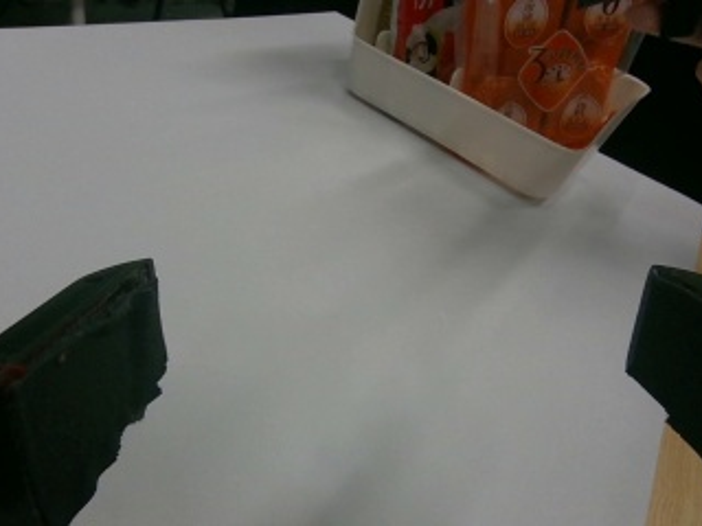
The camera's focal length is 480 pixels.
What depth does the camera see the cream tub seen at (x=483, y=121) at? 367 millimetres
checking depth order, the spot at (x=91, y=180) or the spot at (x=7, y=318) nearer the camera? The spot at (x=7, y=318)
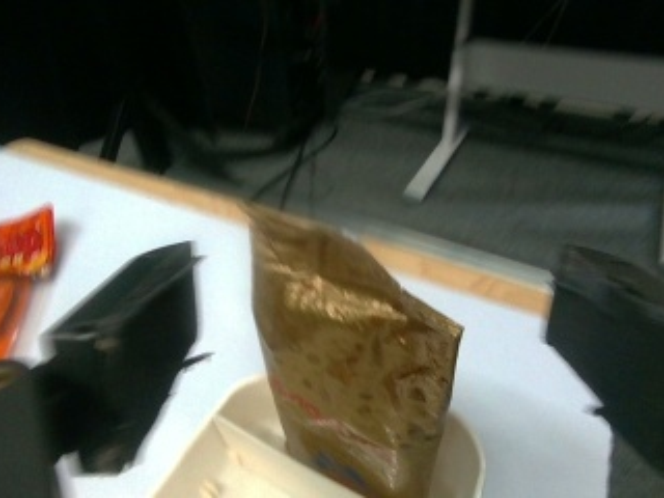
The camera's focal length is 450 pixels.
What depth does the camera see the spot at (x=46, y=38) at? 1321 millimetres
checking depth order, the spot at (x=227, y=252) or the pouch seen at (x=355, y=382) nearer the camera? The pouch seen at (x=355, y=382)
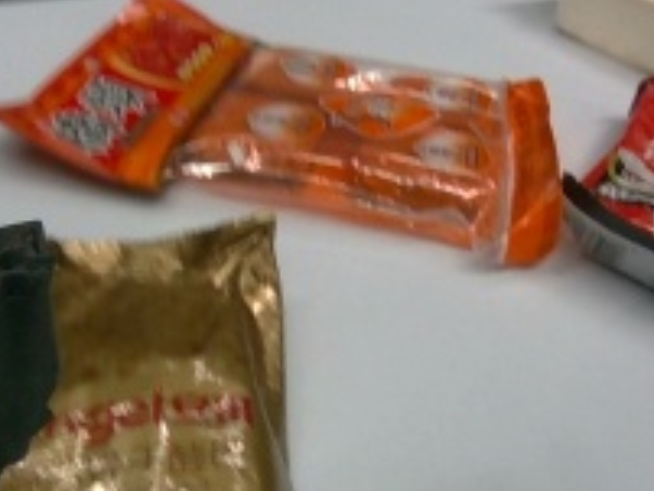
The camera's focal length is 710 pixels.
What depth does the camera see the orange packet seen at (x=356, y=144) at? 326 millimetres
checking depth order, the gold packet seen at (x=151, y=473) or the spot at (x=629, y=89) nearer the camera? The gold packet seen at (x=151, y=473)
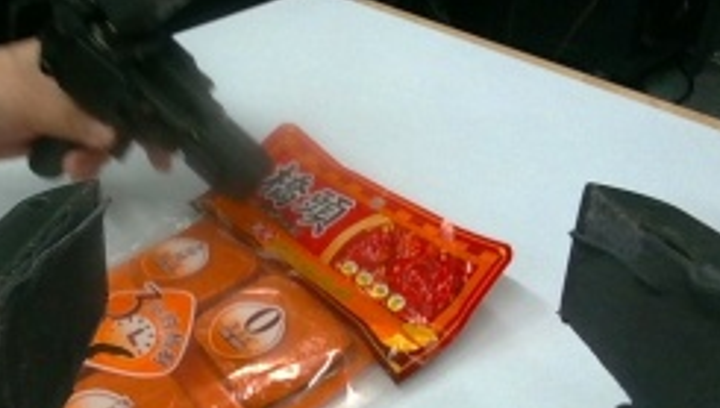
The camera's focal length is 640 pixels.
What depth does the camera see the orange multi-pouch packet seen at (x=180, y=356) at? 285 millimetres
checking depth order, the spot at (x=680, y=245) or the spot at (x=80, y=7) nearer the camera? The spot at (x=680, y=245)
